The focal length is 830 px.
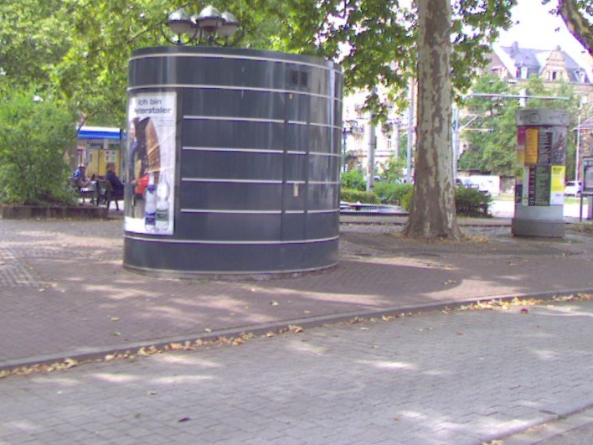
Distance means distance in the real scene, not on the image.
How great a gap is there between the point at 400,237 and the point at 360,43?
26.6 feet

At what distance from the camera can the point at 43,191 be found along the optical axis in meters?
20.6

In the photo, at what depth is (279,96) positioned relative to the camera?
1044 centimetres

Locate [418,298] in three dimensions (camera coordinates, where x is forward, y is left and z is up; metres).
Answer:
(10.20, -1.39, -0.86)

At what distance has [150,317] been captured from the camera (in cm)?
796

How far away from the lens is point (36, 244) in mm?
12845

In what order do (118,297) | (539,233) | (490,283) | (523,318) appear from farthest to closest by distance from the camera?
(539,233)
(490,283)
(523,318)
(118,297)

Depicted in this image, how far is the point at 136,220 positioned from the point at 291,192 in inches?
78.4

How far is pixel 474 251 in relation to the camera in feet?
49.7

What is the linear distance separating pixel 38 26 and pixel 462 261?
45918mm

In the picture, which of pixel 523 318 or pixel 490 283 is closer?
pixel 523 318

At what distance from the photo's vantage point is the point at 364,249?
14.4m

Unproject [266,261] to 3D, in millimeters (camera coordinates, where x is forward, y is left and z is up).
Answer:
(10531, 389, -476)

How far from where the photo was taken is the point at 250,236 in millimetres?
10333

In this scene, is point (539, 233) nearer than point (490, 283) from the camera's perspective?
No

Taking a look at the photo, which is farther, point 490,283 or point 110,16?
point 110,16

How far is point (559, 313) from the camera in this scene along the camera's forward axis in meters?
10.1

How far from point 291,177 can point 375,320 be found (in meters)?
2.36

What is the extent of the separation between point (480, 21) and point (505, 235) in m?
12.6

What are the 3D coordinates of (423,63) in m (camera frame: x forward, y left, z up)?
(16.94, -2.43, 3.03)

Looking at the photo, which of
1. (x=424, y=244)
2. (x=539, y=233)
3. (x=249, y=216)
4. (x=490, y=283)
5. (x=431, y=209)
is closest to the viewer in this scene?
(x=249, y=216)

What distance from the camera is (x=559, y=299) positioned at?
37.1 ft

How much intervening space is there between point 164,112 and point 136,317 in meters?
3.13
